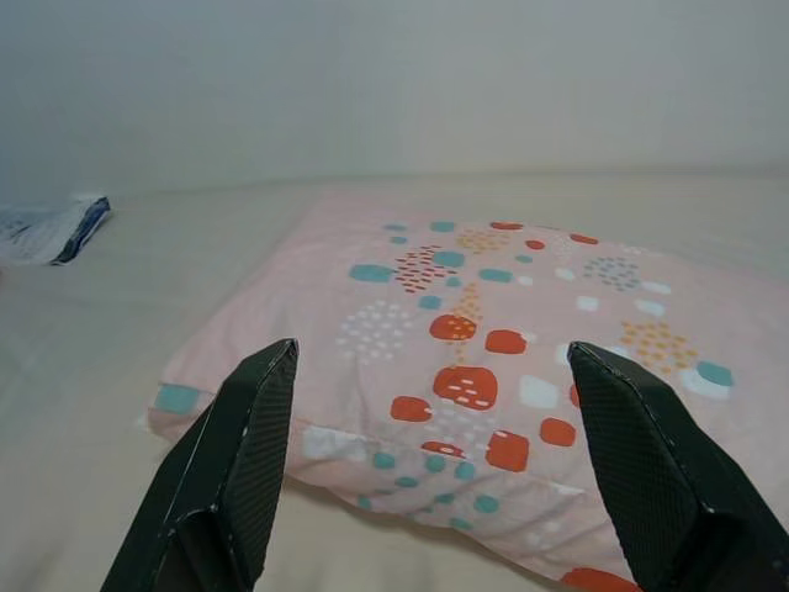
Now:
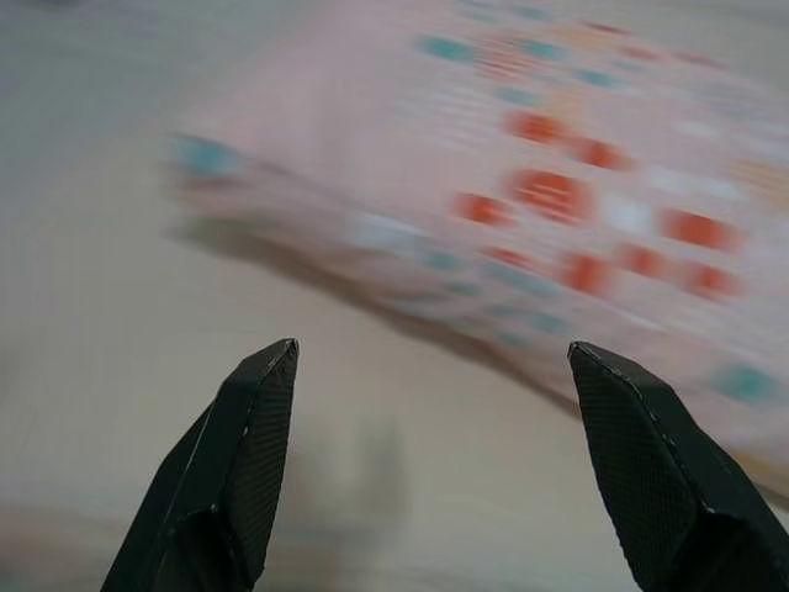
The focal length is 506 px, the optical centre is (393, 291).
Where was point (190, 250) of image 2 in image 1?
hidden
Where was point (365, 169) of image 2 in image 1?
[313, 390]
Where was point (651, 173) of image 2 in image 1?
[552, 350]
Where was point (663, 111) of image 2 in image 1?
[557, 293]
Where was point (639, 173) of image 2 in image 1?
[542, 352]
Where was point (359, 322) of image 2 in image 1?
[335, 521]
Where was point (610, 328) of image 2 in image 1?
[544, 499]
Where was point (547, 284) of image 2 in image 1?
[480, 467]
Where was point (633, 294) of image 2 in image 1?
[555, 464]
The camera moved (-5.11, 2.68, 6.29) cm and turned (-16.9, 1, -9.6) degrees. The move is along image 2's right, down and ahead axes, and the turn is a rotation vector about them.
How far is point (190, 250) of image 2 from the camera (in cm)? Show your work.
In image 1: hidden, so can't triangulate
Depth ≈ 43.9 cm
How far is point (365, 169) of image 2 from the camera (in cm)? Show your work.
In image 1: (313, 390)
Lens distortion: small
Corrected for the turn = (313, 390) rotated by (16.9, -1, 9.6) degrees = (302, 225)
Shift in x = 302 − 365 = -63 px
Pixels from centre = 302 − 393 = -91 px
Depth = (focal length × move right − pixels from centre × move ahead) / shift = (506 × (-5.11) − (-91) × 6.29) / (-63) = (-2585.66 − (-572.39)) / (-63) = -2013.27 / (-63) = 32.0 cm
